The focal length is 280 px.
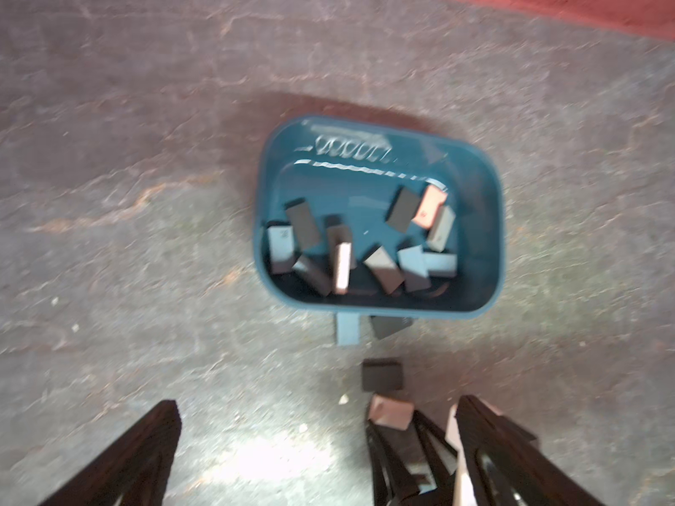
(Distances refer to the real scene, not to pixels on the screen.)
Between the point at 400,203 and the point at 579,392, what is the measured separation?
12.86 inches

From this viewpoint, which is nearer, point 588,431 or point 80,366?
point 80,366

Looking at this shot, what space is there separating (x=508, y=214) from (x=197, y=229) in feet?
1.241

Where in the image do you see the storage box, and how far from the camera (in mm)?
(493, 227), 305 mm

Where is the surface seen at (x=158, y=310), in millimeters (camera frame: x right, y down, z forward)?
(-174, 52, 263)

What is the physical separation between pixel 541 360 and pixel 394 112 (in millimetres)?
342

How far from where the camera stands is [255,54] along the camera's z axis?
315 mm

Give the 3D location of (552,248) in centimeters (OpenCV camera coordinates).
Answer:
(28.3, -0.6, 39.8)

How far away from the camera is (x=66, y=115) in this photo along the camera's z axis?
25.8cm

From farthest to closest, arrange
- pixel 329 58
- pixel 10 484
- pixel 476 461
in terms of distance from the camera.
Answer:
1. pixel 329 58
2. pixel 10 484
3. pixel 476 461

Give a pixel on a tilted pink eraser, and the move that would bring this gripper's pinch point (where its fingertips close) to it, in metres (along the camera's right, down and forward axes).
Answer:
[391, 412], offset (0.063, 0.108, 0.211)

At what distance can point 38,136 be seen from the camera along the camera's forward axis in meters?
0.250

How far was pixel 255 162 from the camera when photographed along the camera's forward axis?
0.303 metres

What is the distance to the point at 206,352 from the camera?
0.271 metres

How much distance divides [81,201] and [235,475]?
0.287 metres

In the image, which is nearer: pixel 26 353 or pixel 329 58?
pixel 26 353

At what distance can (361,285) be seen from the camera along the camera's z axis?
1.038ft

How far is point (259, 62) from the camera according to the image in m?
0.315

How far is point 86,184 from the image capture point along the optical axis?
257 mm
